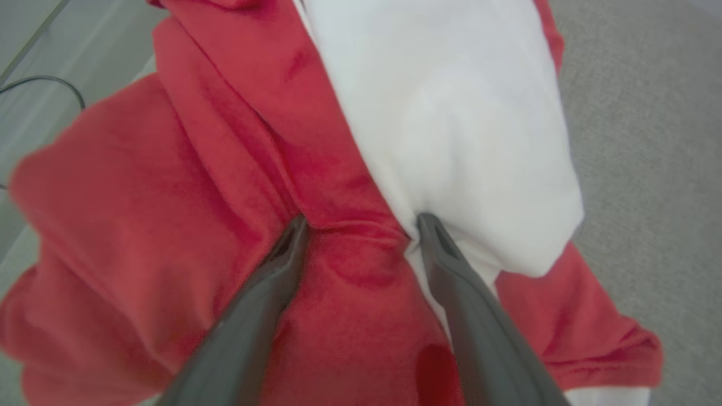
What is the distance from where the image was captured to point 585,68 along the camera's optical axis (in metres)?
0.12

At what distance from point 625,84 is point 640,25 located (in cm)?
4.2

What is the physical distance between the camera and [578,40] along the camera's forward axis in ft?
0.40

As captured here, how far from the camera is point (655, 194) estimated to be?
0.11m

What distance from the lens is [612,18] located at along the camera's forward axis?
12.7 centimetres

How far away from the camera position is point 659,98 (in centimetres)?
11.9

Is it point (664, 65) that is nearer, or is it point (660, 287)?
point (660, 287)

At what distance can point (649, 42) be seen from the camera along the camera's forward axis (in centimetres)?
12.6

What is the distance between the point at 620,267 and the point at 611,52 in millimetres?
100

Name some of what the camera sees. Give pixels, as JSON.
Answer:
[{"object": "red-and-white garment", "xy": [141, 186]}]

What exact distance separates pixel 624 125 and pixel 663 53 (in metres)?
0.06

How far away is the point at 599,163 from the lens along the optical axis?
11.1cm

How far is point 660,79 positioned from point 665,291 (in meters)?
0.10

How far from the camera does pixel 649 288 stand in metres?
0.10

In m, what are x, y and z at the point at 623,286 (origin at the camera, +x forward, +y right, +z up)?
(0.100, 0.099, -0.027)

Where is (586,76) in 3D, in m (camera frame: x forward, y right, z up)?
(0.119, 0.100, 0.062)
